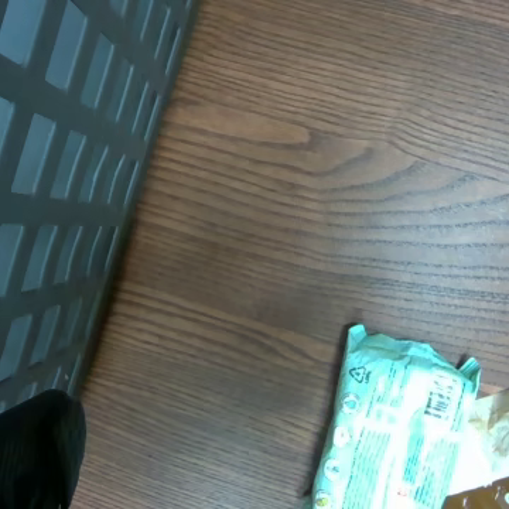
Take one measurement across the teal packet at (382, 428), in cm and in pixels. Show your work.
Actual span ≈ 7.2 cm
Endpoints: (333, 416), (458, 447)
Span in the image = √((458 − 333)² + (447 − 416)²) = 129 px
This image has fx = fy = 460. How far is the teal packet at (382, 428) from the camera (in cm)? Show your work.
Depth = focal length × actual span ÷ span in the image = 460 × 7.2 ÷ 129 = 25.7 cm
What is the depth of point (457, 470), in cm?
26.0
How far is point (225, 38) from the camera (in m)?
0.28
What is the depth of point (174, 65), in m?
0.27
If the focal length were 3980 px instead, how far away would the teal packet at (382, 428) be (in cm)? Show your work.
Depth = focal length × actual span ÷ span in the image = 3980 × 7.2 ÷ 129 = 222.1 cm
